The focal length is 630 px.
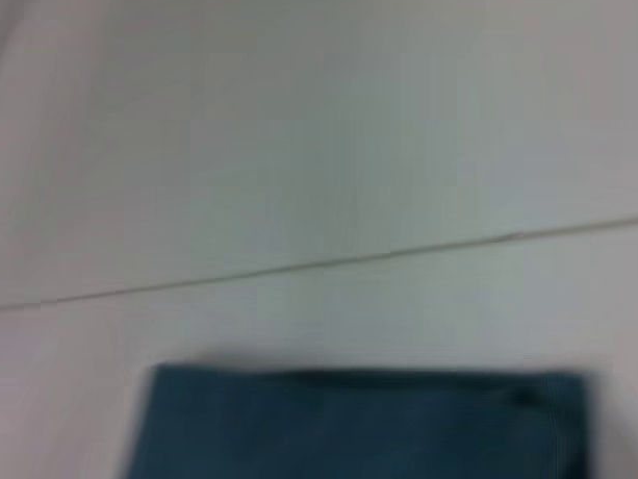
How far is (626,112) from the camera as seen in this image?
1.127ft

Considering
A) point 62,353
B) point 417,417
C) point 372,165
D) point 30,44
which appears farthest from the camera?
point 30,44

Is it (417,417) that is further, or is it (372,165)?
(372,165)

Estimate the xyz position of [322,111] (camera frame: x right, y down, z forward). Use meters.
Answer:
(0.002, -0.095, 0.469)

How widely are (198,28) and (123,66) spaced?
0.093m

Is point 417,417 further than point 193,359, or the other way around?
point 193,359

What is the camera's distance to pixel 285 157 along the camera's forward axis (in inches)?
18.12

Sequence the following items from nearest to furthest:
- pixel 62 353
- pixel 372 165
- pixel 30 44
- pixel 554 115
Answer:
pixel 554 115
pixel 372 165
pixel 62 353
pixel 30 44

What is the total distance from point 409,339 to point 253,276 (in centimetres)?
12.4

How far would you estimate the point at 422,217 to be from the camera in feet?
1.217

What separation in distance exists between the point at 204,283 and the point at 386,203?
0.137 m

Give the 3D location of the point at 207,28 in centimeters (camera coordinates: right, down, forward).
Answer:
(-10.8, -20.5, 61.9)

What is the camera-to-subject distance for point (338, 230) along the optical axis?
1.302 ft

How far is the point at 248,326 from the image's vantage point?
391mm

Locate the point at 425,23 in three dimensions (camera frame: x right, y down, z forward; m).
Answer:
(0.079, -0.160, 0.469)

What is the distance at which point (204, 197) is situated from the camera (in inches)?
18.94

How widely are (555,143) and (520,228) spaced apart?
0.058 m

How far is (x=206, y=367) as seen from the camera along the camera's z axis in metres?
0.390

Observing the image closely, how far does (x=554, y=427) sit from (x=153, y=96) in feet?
1.531

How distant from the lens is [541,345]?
29.6cm

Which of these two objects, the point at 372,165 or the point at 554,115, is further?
the point at 372,165

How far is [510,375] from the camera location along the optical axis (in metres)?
0.294

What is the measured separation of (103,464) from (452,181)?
271mm
